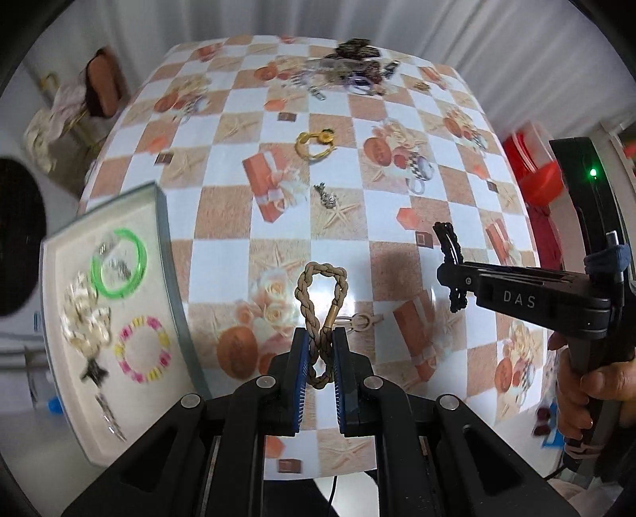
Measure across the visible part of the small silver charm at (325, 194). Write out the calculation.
True size ~ 3.5 cm
Endpoints: (320, 182), (333, 209)
Apparent size = sqrt((333 - 320)**2 + (209 - 182)**2) = 30 px
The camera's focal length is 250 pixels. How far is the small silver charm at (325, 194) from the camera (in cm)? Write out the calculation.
Distance from the camera = focal length * true size / apparent size = 250 * 3.5 / 30 = 29.2 cm
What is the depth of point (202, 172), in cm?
25.4
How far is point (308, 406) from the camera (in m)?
0.218
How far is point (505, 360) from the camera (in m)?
0.263
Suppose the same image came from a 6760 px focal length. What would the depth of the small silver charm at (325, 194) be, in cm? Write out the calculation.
Distance from the camera = focal length * true size / apparent size = 6760 * 3.5 / 30 = 788.7 cm
